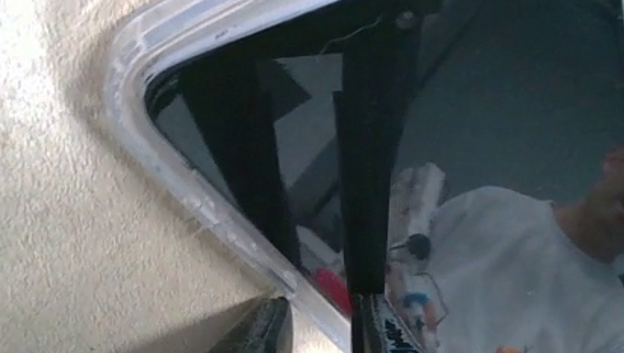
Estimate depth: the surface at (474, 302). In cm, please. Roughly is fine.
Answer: 15
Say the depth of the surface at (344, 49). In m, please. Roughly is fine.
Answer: 0.11
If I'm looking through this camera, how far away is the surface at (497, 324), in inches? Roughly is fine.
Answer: 6
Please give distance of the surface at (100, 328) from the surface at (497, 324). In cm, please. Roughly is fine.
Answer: 9
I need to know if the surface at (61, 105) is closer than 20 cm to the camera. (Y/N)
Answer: Y
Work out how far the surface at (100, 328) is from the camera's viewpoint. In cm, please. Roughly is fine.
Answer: 12
